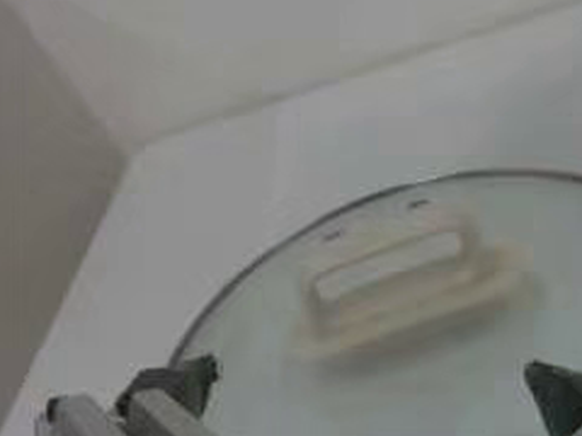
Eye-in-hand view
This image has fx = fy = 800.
the depth at point (250, 282)? A rough figure will do.
48 cm
Point (192, 3) — depth? A rough figure will do.
67 cm
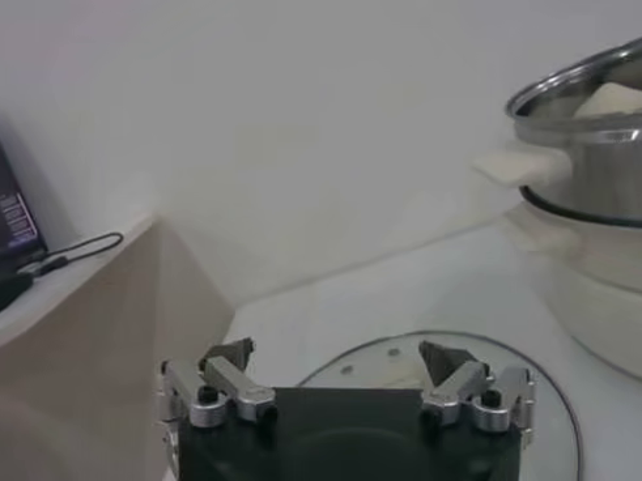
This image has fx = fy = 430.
the depth at point (445, 156)? A rough figure will do.
63 cm
Point (247, 286) — depth? A rough figure will do.
74 cm
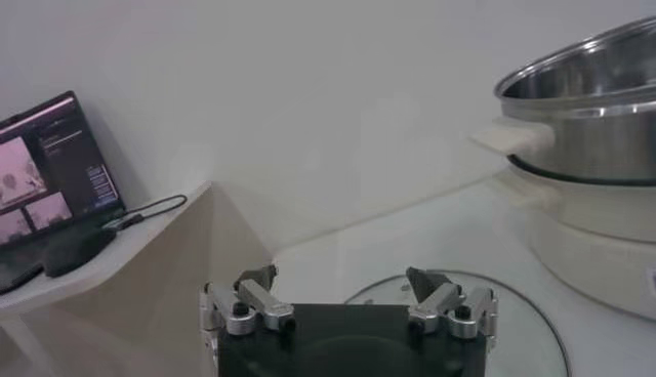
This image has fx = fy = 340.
the depth at point (241, 246)? A rough figure will do.
74 cm
Point (427, 60) — depth? A rough figure will do.
59 cm
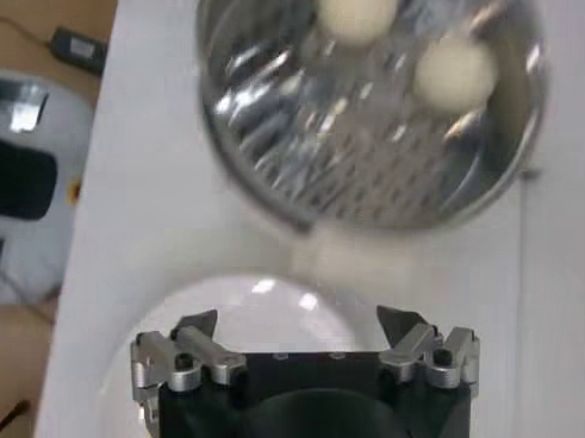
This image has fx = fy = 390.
the depth at point (530, 360)? A rough figure will do.
51 cm
Point (43, 157) — depth? A rough figure will do.
92 cm
